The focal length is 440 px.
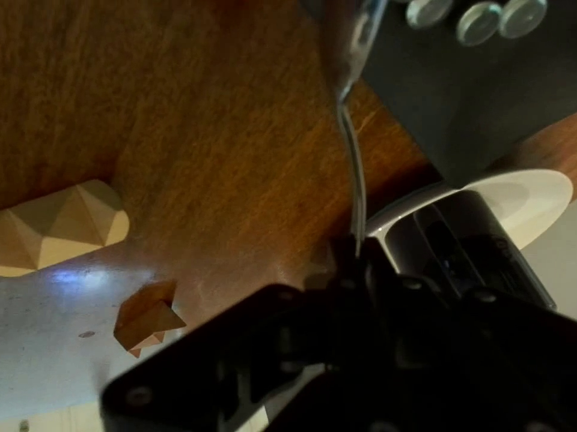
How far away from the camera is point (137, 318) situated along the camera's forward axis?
0.34 metres

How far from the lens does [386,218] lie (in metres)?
0.29

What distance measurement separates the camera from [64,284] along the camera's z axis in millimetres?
275

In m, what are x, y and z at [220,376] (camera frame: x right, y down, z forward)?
(-0.015, 0.034, 0.093)

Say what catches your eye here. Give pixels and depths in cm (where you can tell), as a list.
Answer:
- tray [502,102]: 22.1 cm
- spoon [355,156]

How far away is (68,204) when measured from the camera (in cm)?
20.4

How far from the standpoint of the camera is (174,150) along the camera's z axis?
20.9 centimetres

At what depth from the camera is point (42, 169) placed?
0.19 m

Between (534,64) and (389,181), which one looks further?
(389,181)

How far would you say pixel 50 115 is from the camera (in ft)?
0.56

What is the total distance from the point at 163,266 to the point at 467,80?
212mm

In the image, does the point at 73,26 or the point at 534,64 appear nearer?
the point at 73,26

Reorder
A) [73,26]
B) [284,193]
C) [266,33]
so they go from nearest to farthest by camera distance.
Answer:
[73,26] < [266,33] < [284,193]

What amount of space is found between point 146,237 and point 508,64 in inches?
8.28

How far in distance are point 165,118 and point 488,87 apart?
0.498ft

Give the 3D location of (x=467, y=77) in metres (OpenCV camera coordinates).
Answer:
(0.083, -0.065, 0.208)

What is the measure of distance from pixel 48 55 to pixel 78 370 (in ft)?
1.12

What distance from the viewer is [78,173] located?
0.20m
